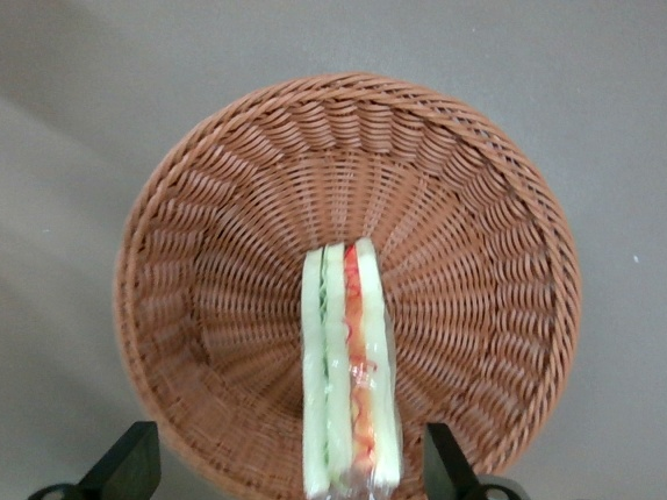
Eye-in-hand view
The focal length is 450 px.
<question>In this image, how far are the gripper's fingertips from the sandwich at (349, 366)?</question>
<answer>Around 3.6 inches</answer>
